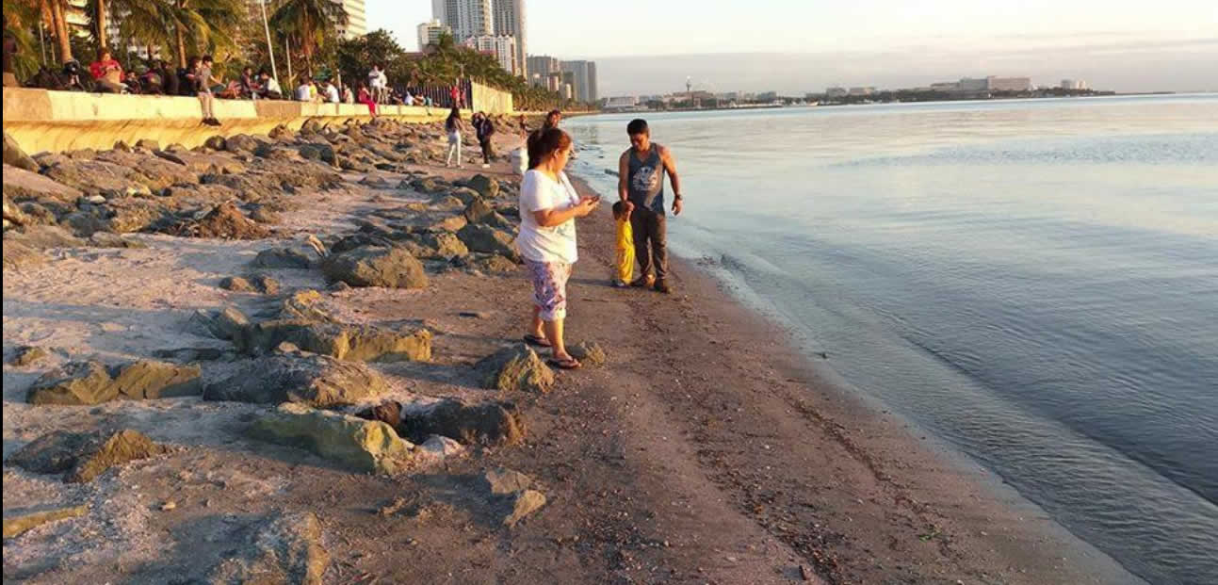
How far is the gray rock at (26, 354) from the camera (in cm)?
493.0
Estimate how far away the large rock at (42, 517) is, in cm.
333.2
